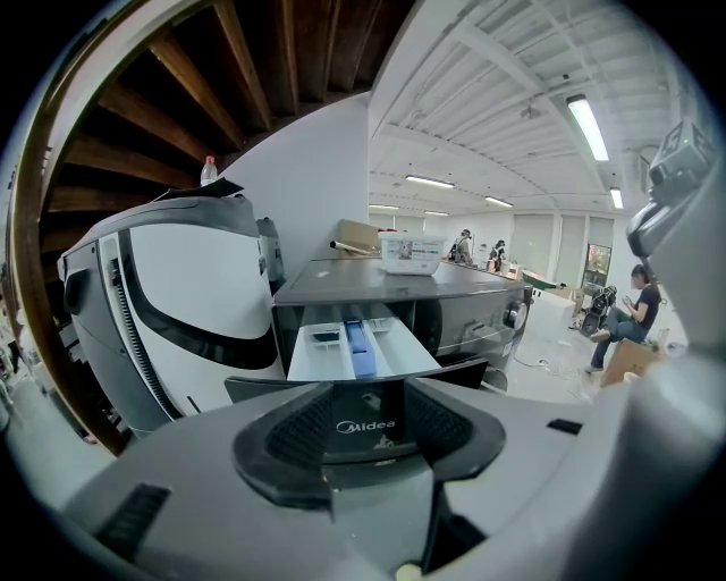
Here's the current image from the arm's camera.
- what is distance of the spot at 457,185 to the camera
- 362.8 cm
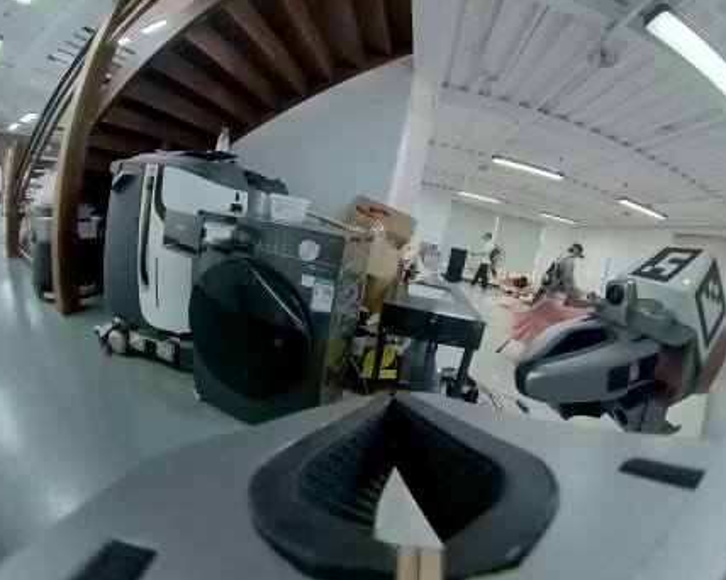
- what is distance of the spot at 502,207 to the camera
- 467.1 cm
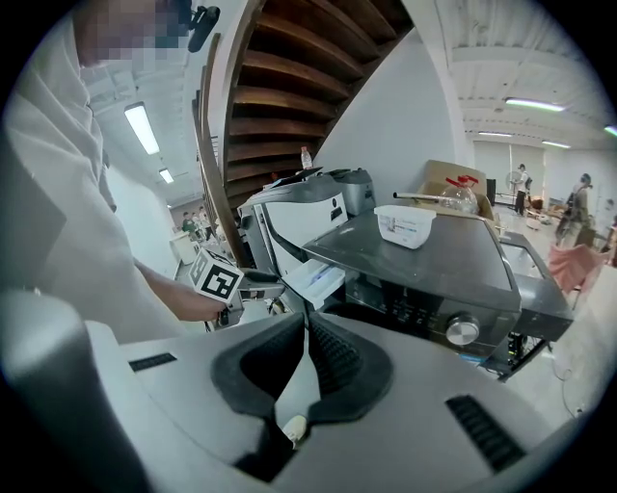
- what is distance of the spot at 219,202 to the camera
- 141.3 cm
